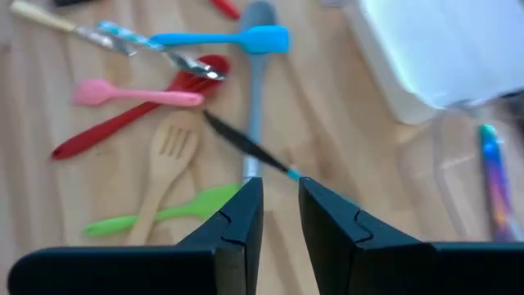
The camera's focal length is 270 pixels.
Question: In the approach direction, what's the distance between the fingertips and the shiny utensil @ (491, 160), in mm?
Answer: 188mm

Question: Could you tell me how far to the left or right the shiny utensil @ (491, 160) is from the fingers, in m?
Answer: 0.260m right

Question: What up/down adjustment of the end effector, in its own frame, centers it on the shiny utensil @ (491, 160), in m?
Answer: 0.069m down

